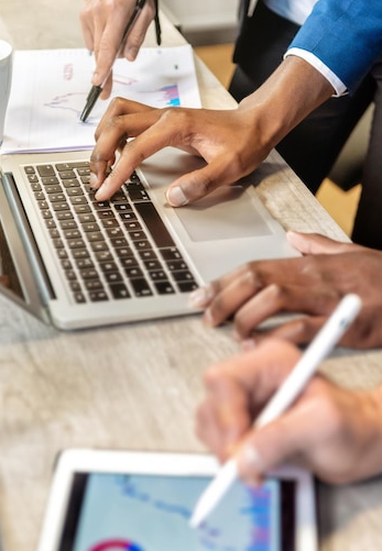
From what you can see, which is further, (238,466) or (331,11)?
(331,11)

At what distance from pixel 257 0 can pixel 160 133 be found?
2.22 feet

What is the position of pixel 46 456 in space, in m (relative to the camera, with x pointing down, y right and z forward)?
(0.13, -0.10, 0.59)

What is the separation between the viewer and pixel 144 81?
1222 mm

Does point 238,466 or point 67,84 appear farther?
point 67,84

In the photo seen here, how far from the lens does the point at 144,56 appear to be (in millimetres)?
1301

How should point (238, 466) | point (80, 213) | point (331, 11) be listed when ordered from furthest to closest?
point (331, 11) > point (80, 213) > point (238, 466)

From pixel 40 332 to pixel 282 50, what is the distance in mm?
891

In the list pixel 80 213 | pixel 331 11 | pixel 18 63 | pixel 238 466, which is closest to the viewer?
pixel 238 466

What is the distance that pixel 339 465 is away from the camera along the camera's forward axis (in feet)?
1.80

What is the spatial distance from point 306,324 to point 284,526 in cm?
21

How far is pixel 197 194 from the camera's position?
2.96ft

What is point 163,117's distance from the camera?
0.95 meters

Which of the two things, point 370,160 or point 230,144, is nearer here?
point 230,144

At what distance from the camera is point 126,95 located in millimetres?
1181

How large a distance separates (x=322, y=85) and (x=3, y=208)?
0.45 meters

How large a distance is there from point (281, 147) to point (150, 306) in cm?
72

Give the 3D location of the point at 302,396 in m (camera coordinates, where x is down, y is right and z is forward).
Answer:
(0.08, 0.07, 0.54)

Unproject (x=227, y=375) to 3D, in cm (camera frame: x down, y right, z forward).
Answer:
(7, 2, 55)

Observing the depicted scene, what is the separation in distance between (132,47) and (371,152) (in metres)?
0.45

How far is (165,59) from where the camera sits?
129 centimetres

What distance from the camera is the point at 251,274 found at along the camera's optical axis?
732 mm

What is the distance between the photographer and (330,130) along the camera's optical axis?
1.42 metres
